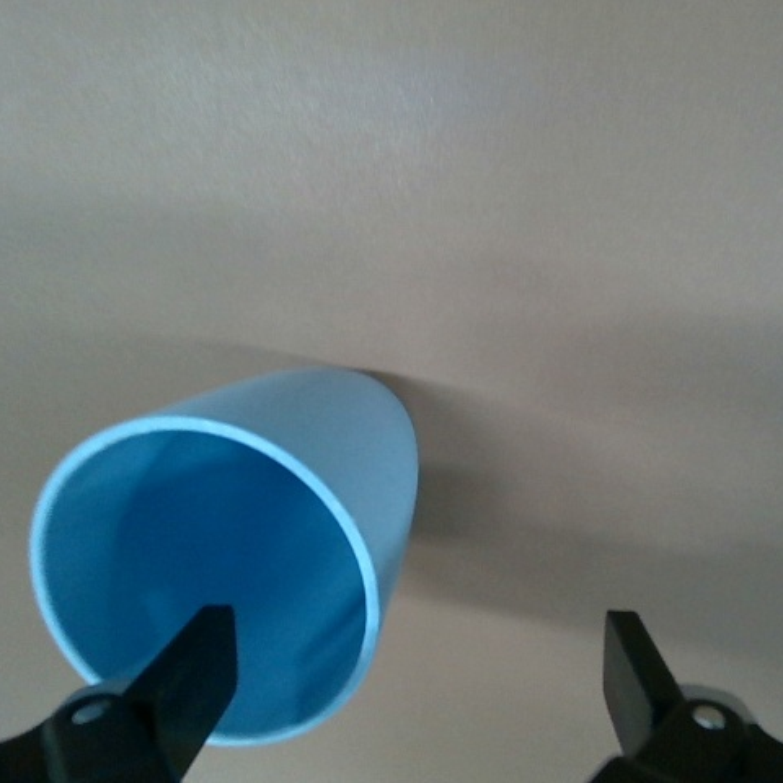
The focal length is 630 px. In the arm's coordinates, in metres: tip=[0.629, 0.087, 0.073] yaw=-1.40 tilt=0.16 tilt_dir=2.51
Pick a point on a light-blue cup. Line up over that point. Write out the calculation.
Light-blue cup: pixel (157, 534)
Spot straight below the gripper: (458, 511)
Gap right in the picture: about -0.074 m
Gap up in the picture: about 0.020 m, ignoring height (the point only appears below the landing spot because of the viewpoint)
Picture right, in the arm's axes = (cos(yaw), sin(yaw)) = (cos(-1.40), sin(-1.40)) = (0.170, -0.985)
Picture up, in the arm's axes = (-sin(yaw), cos(yaw)) = (0.985, 0.170)
Move = gap right * picture right + gap up * picture up = -0.074 * (0.170, -0.985) + 0.020 * (0.985, 0.170) = (0.007, 0.076) m
Target = tip + move = (0.629, 0.087) + (0.007, 0.076) = (0.636, 0.163) m
Length of the move = sqrt(0.007^2 + 0.076^2) = 0.076 m
Lined up to begin with (within 0.02 m)? 0.076 >= 0.02, so no
